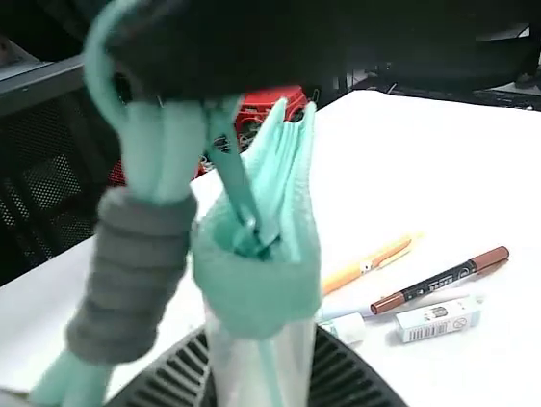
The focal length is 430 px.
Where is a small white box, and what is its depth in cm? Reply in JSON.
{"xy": [434, 319], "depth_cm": 30.2}
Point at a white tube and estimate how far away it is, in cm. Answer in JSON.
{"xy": [343, 330], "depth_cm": 31.1}
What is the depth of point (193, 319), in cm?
35.4
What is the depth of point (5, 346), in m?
0.369
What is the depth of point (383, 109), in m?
0.613
